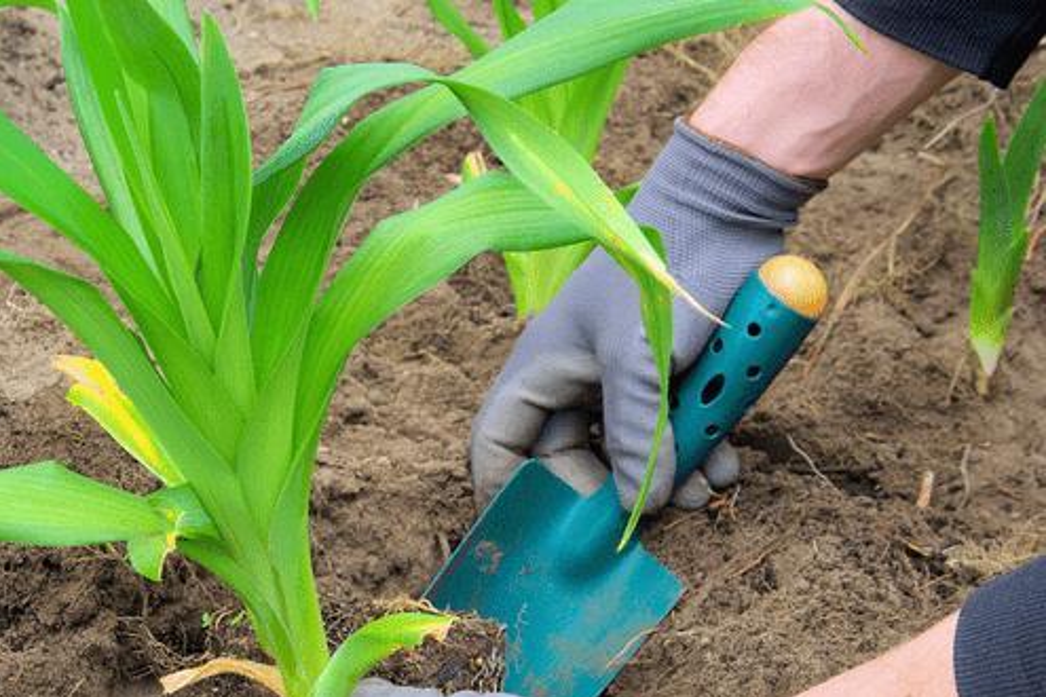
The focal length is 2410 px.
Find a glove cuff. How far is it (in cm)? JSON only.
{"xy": [730, 180], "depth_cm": 118.4}
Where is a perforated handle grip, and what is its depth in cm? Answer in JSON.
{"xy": [744, 355], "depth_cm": 114.7}
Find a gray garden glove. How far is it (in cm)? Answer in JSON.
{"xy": [613, 345], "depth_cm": 117.1}
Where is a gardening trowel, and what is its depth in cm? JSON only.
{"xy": [577, 535], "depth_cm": 118.7}
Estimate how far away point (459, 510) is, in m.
1.22
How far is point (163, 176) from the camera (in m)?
0.95
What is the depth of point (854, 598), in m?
1.15
